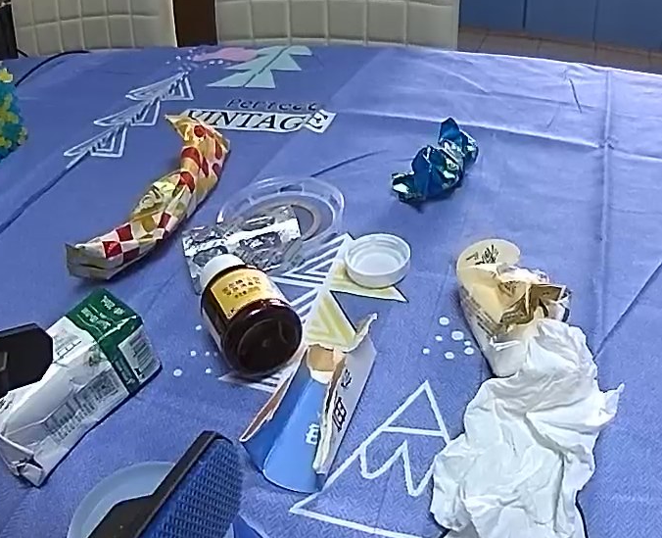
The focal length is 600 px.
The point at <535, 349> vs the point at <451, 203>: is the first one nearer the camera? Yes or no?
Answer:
yes
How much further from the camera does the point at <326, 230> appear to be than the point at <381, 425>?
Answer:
125 mm
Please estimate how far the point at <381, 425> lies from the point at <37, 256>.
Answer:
309 mm
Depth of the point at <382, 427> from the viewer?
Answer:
284 mm
